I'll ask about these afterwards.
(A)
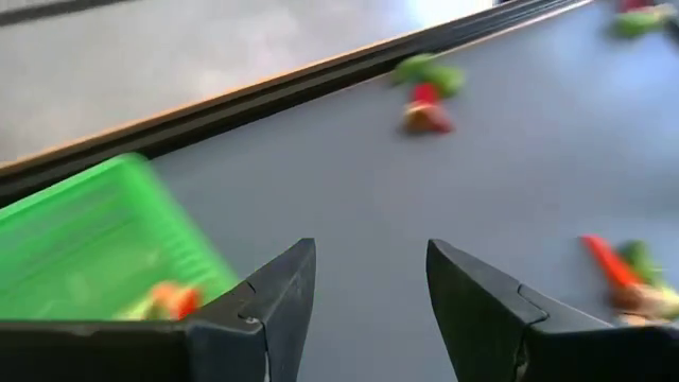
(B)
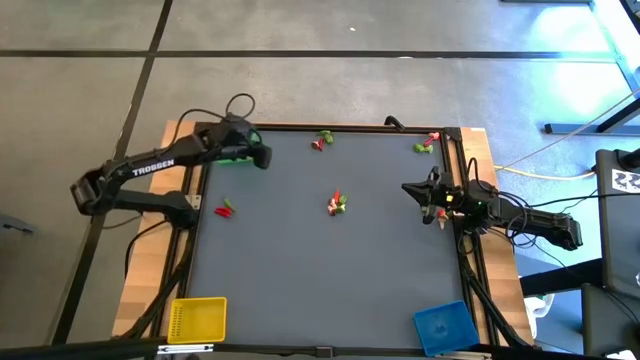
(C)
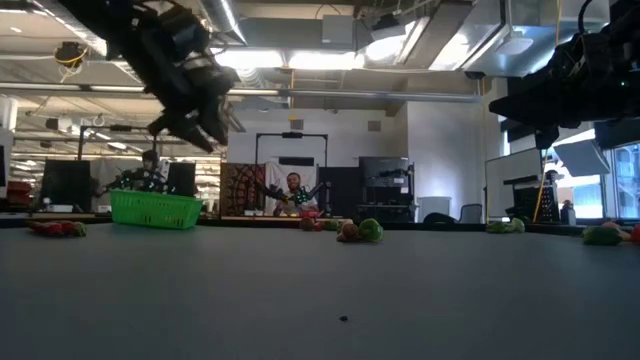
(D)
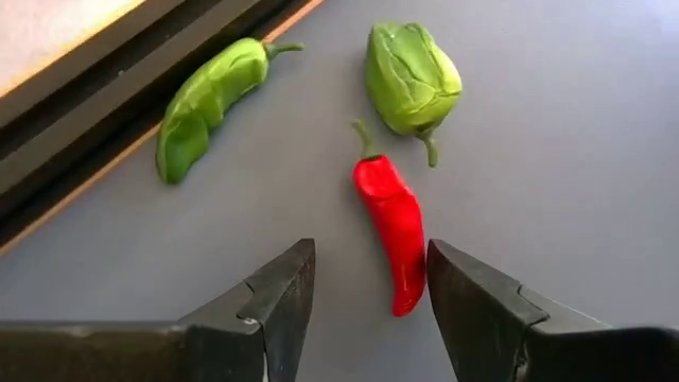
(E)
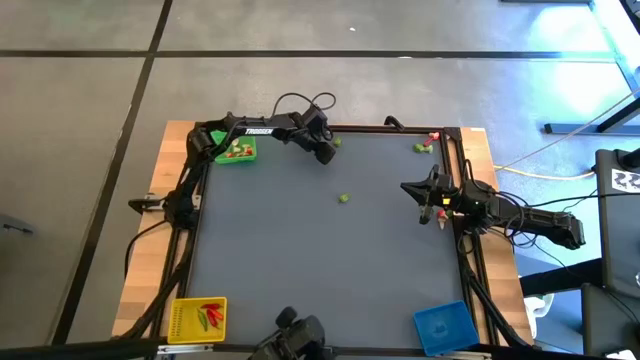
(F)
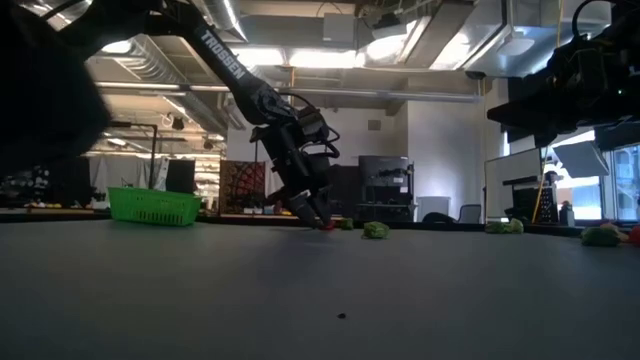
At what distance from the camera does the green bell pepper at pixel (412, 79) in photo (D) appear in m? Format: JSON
{"value_m": 0.110}

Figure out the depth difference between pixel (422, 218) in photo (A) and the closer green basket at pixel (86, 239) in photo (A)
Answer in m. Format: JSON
{"value_m": 0.088}

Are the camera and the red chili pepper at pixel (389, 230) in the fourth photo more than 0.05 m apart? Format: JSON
{"value": true}

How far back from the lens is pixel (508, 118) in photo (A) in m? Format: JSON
{"value_m": 0.345}

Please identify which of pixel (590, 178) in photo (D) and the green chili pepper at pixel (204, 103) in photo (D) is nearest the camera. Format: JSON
{"value": "green chili pepper at pixel (204, 103) in photo (D)"}

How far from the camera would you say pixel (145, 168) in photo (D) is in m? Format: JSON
{"value_m": 0.107}

